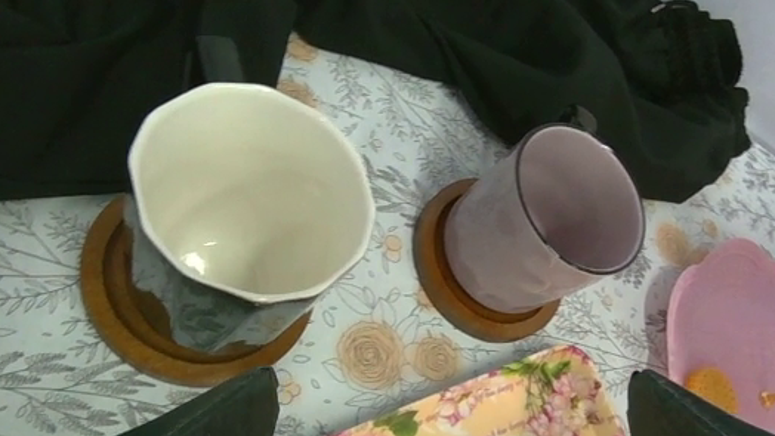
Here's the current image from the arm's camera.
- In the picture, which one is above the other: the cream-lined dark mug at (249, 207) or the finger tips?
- The cream-lined dark mug at (249, 207)
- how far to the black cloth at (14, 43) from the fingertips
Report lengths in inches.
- 10.8 in
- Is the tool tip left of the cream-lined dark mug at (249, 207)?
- No
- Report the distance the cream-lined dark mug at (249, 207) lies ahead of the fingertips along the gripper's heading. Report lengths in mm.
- 140 mm
